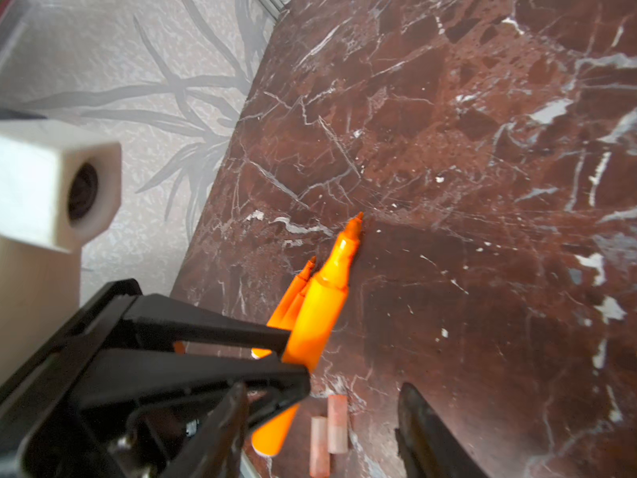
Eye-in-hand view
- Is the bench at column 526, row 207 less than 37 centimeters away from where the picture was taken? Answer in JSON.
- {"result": true}
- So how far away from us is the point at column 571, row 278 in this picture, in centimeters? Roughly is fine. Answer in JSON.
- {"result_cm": 15}
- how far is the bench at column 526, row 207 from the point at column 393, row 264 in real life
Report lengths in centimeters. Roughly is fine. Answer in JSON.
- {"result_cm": 10}
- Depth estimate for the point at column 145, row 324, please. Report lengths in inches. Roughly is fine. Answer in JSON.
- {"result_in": 5}
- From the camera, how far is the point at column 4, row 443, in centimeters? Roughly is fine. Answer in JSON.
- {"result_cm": 7}
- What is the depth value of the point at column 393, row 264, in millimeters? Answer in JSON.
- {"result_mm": 228}
